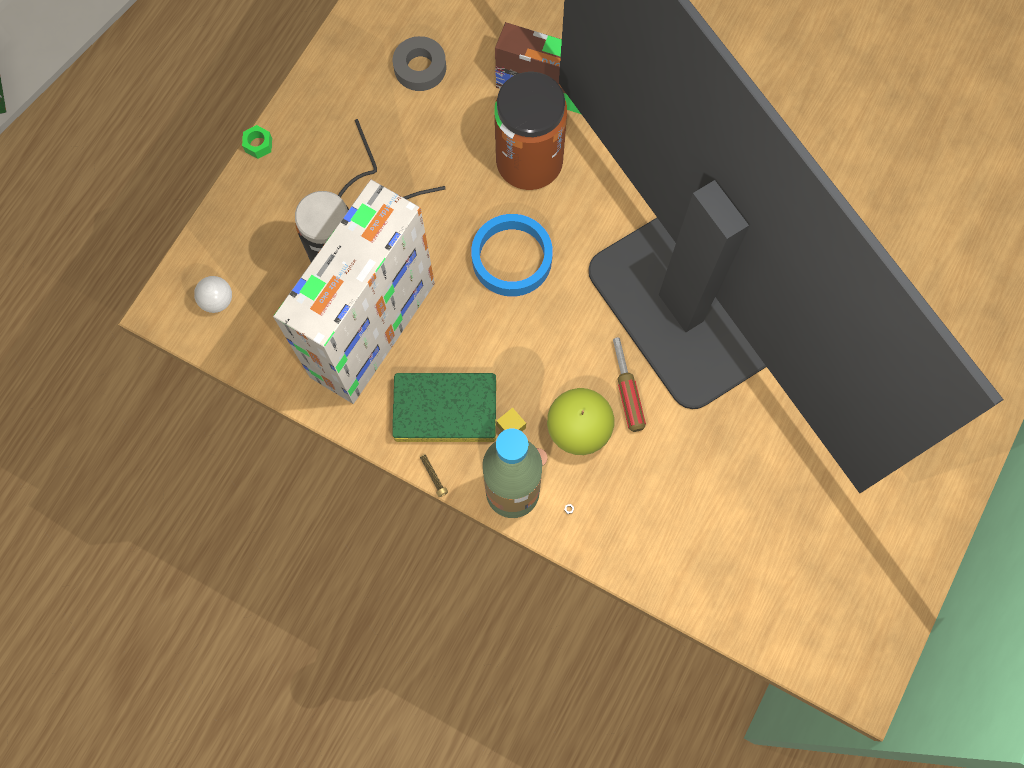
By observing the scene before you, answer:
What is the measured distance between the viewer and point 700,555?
1.261 m

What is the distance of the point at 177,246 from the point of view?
1366 mm

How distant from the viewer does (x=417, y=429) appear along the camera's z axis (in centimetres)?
127.7

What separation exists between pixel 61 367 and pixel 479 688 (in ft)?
3.139

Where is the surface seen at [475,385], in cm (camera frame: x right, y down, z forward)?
(-4.1, 0.2, 129.1)

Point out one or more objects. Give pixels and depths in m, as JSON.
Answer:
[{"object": "sponge", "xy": [444, 407], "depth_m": 1.284}, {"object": "bolt", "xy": [434, 477], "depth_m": 1.277}]

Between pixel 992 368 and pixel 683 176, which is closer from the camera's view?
pixel 683 176

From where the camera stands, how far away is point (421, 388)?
4.231 ft

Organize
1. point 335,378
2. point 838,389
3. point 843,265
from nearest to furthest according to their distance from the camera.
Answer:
point 843,265, point 838,389, point 335,378

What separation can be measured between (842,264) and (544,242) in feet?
1.513

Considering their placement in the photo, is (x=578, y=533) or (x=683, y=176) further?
(x=578, y=533)

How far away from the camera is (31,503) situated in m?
2.034

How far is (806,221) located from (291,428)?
1299 mm

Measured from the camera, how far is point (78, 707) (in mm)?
1936

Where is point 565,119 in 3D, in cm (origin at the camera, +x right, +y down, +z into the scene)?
(5.9, -29.3, 127.3)

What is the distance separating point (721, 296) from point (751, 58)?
0.377 meters

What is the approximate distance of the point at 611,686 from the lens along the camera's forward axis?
6.375 ft

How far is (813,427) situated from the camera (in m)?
1.205
